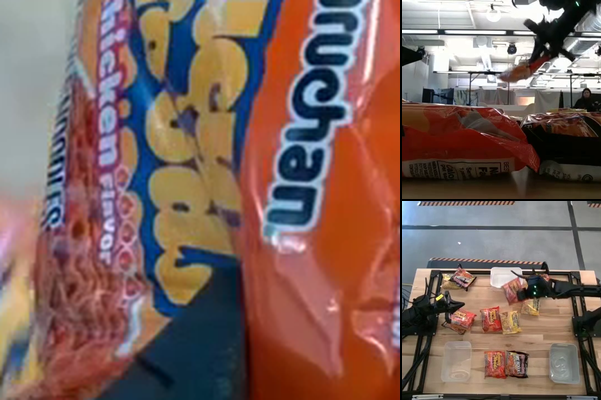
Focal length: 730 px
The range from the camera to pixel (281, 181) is 8.4 centimeters.
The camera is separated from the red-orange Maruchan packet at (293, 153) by 8.4 centimeters.
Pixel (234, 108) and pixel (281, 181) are 1.5 centimeters apart.
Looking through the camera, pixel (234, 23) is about 9.8 centimeters away.
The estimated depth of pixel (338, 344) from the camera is 7.8 centimeters.
